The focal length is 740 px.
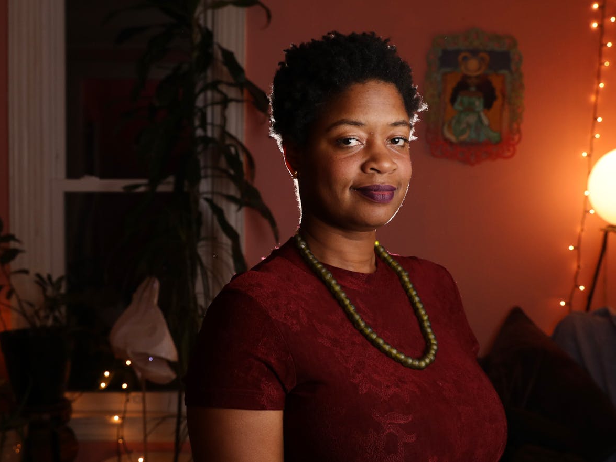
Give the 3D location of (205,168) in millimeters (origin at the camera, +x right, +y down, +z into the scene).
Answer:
(-423, -257, 3033)

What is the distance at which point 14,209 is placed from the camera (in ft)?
10.1

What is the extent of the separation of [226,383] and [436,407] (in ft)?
0.97

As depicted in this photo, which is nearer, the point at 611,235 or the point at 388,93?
the point at 388,93

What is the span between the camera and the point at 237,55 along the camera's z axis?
3.05 meters

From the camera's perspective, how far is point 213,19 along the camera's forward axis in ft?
10.1

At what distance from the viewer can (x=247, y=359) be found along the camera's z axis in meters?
0.92

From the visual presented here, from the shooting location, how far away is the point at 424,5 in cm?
308

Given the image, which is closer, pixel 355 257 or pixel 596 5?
pixel 355 257

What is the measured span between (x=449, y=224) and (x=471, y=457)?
2156 millimetres

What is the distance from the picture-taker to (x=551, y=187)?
3126 millimetres

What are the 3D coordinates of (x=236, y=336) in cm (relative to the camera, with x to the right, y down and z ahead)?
(-9, 13, 93)

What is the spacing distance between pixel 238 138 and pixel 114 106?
0.61 meters

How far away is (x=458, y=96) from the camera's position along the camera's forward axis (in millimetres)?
3072

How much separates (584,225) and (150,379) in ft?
6.18

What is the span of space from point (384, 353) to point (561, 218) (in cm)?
232

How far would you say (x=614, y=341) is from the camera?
2739mm

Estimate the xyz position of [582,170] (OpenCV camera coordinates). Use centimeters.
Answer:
(116, -26, 313)

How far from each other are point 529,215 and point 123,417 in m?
1.91

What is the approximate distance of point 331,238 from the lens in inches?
44.2
